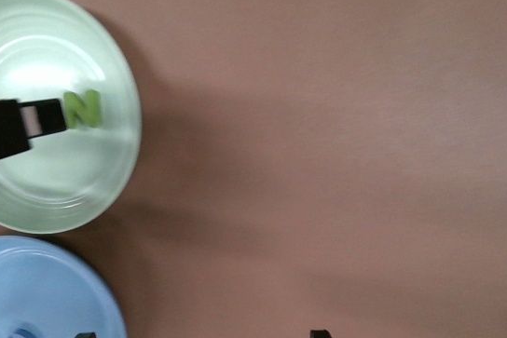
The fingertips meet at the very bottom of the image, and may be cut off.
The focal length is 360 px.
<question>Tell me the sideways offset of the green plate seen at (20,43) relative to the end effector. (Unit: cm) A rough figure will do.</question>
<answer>left by 16 cm</answer>
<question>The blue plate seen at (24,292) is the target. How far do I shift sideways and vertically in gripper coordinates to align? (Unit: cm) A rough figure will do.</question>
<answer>left by 19 cm / down by 5 cm</answer>
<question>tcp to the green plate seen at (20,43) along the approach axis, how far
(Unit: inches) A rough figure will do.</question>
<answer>around 6 in</answer>
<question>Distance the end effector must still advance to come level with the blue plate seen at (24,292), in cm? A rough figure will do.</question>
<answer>around 19 cm</answer>
